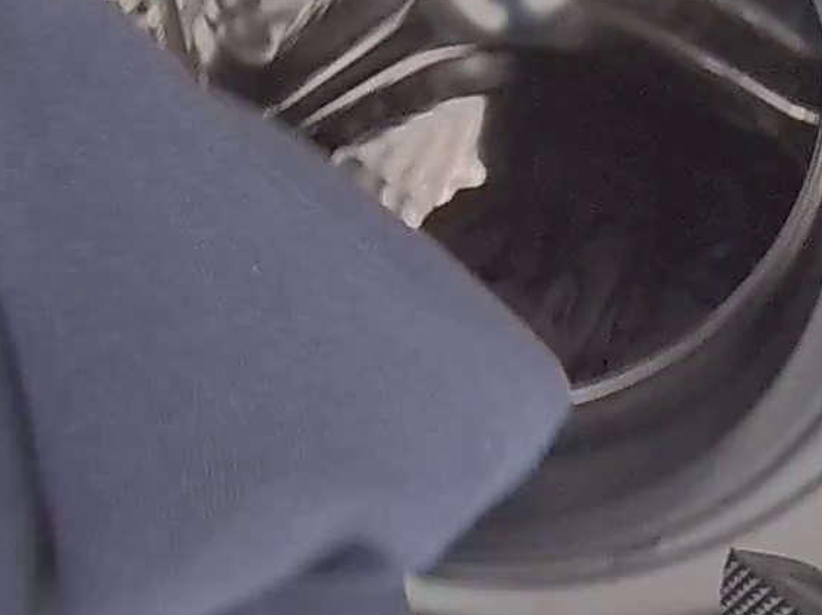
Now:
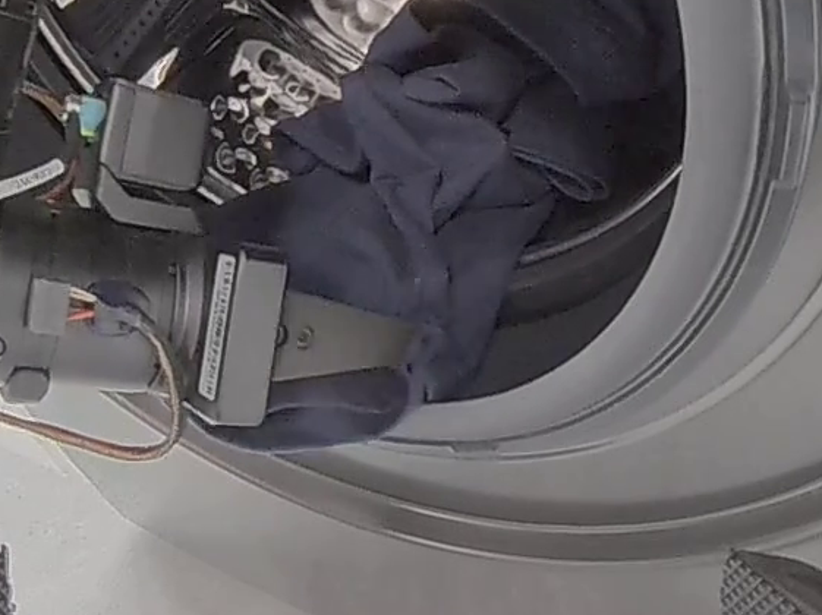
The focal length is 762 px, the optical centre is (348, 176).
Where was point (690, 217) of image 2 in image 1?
out of view
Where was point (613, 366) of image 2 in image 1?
[777, 423]
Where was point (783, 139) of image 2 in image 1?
out of view
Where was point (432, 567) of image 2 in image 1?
out of view
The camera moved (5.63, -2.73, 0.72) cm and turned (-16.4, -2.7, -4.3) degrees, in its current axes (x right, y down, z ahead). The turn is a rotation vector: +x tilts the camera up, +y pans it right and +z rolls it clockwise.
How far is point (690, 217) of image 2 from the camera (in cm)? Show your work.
In image 1: out of view, so can't triangulate
Depth by eye ≈ 14.7 cm
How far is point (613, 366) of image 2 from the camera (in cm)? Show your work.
In image 1: (777, 423)
Lens distortion: too large to triangulate
Depth by eye ≈ 18.9 cm
